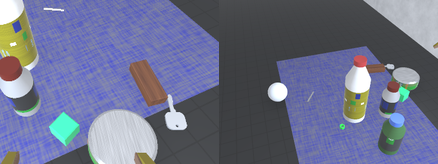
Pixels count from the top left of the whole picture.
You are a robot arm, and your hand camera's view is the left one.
Input: Of the block seen at (x=147, y=83) and the bottle seen at (x=18, y=86), which has the smaller depth?
Output: The bottle.
Input: please estimate depth for the key seen at (x=174, y=117)
(in inches)
Output: Roughly 13.3 inches.
Input: Give the 3D distance separating point (x=200, y=130) and the bottle seen at (x=18, y=86). (in inches)
Output: Roughly 10.1 inches.
Input: I'm checking: the cube seen at (x=64, y=128) further than 5 inches from the camera? Write 1 for yes and 0 for no.
Output: 1
Input: I need to know: is the can seen at (x=120, y=142) nearer the camera than point (x=165, y=77) is? Write 1 for yes and 0 for no.
Output: 1
Input: How far is point (x=199, y=67) from me, looking through this camera, in inches?
Output: Roughly 15.5 inches.
Input: Range to point (x=104, y=104), in inches?
Output: Roughly 13.4 inches.
